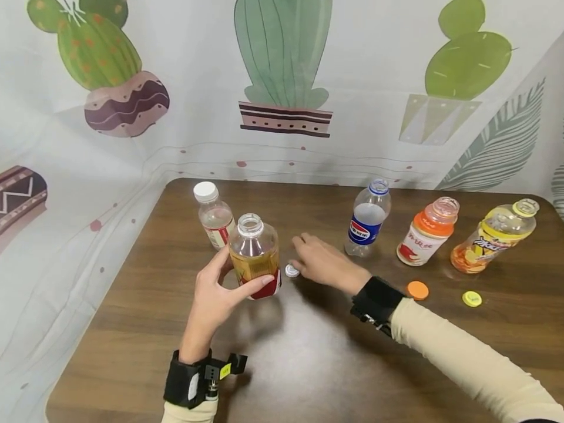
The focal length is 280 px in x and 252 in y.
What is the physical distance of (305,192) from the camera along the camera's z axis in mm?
746

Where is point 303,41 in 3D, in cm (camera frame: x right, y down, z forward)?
(3.4, -29.8, 44.4)

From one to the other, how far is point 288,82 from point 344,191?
33.7 centimetres

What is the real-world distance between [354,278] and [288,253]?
0.725ft

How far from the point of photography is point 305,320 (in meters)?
0.529

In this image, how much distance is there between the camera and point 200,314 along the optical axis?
0.367 meters

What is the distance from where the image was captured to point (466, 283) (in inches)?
21.98

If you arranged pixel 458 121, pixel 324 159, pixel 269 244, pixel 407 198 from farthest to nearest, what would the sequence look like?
pixel 407 198 > pixel 324 159 > pixel 458 121 > pixel 269 244

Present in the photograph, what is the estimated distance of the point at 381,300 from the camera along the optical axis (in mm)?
376

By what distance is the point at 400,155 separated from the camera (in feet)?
2.055

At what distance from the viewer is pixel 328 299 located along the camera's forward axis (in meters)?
0.559

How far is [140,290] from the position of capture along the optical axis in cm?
57.6

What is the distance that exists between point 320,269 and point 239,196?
0.395 m

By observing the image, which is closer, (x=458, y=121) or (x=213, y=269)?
(x=213, y=269)

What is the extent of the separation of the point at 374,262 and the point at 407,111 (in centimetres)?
34.5

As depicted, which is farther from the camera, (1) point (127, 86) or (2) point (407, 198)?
(2) point (407, 198)

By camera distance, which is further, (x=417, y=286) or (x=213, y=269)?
(x=417, y=286)

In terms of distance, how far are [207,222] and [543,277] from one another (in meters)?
0.692

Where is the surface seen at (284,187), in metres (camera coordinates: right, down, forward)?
(0.007, -0.073, 0.767)

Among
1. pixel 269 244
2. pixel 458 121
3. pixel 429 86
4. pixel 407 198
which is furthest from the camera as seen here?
pixel 407 198

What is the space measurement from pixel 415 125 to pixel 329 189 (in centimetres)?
26.9

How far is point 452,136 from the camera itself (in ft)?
1.863

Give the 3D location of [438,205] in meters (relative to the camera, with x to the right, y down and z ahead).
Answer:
(0.261, -0.011, 0.459)
